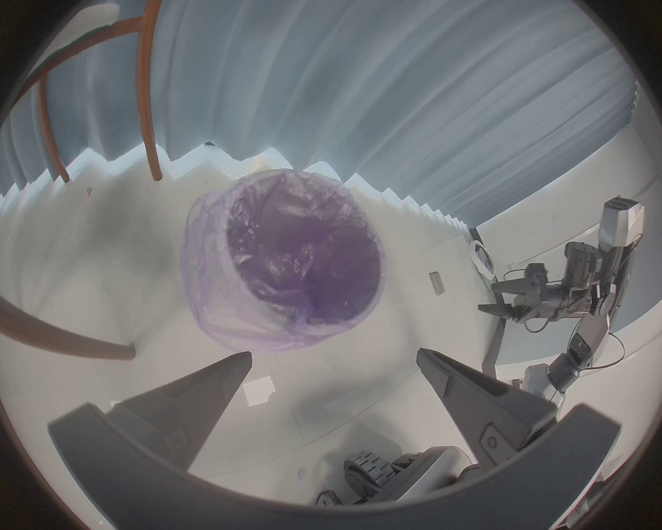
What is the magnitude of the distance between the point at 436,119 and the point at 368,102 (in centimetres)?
25.1

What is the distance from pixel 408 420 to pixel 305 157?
37.18 inches

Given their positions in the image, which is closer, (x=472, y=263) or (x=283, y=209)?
(x=283, y=209)

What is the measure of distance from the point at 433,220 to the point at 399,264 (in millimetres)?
633

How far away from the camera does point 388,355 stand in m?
0.528

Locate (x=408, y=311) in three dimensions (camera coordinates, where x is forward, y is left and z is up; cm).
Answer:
(64.8, -29.9, -17.4)

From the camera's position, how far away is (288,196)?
0.890 feet

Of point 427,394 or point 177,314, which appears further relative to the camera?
point 427,394

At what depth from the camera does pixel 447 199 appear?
98.6 cm

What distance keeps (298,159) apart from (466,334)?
1.199m

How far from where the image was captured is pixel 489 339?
102.5cm

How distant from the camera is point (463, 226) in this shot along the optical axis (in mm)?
1539

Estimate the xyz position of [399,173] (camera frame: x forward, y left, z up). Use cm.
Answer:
(71.5, -30.5, 41.3)

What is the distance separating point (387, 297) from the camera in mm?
619

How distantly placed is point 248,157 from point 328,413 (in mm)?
742

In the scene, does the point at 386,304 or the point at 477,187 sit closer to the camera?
the point at 386,304

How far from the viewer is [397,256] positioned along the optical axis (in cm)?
73.3

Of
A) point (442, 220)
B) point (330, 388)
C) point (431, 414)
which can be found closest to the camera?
point (330, 388)

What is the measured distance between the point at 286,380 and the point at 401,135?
2.622 feet

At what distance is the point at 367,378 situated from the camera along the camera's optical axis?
1.523ft

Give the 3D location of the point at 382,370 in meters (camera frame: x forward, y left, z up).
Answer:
(0.498, -0.159, -0.325)

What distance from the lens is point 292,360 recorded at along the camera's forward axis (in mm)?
398

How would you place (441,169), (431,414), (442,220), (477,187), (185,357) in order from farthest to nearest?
(442,220) > (477,187) > (441,169) > (431,414) > (185,357)
